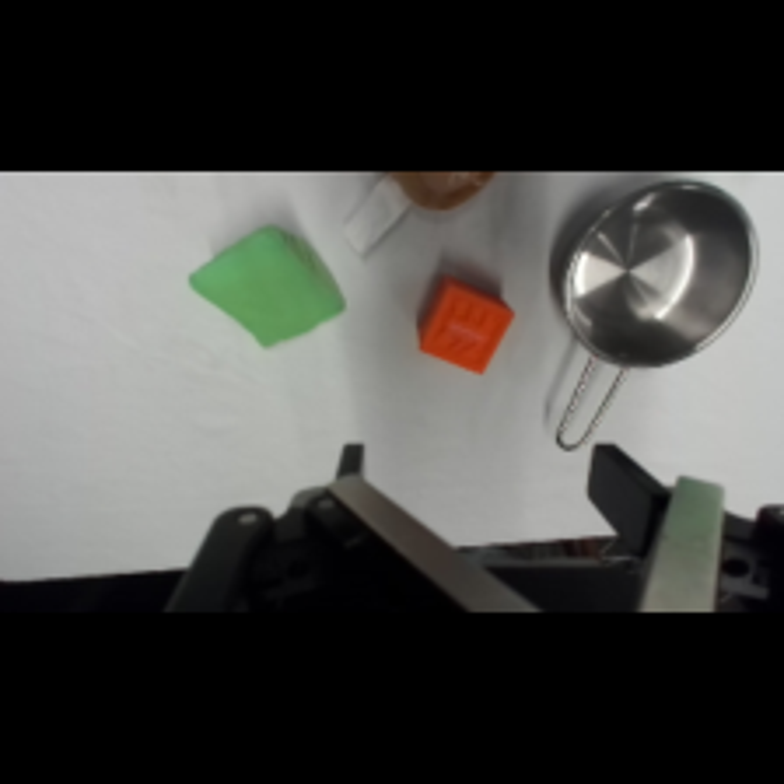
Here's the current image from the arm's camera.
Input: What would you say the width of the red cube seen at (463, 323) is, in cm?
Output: 6.1 cm
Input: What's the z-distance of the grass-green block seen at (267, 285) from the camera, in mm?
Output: 322 mm
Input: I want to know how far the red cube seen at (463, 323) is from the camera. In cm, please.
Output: 32.6 cm
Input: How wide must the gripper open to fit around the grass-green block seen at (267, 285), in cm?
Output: 8.1 cm
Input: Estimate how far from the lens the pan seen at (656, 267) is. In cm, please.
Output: 35.0 cm
